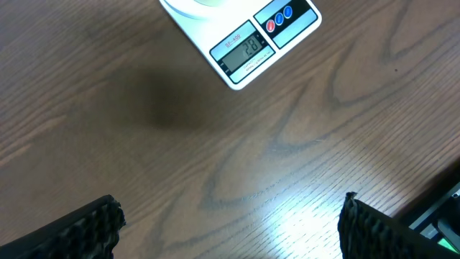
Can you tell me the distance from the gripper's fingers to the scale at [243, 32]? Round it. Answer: The gap is 26 cm.
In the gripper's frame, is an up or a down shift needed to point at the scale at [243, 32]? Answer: Go up.
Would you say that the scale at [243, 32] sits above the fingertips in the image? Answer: Yes.
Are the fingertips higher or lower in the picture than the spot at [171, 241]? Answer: In the picture, the fingertips appear higher than the spot at [171, 241].
